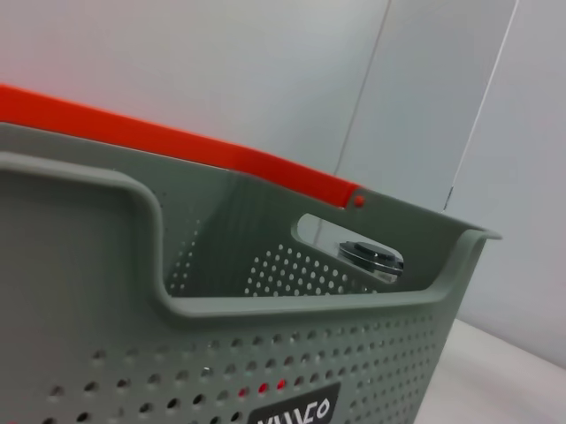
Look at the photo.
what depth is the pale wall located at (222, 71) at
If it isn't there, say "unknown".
48.5 cm.

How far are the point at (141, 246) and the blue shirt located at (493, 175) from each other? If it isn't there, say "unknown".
unknown

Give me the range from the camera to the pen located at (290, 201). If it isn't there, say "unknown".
unknown

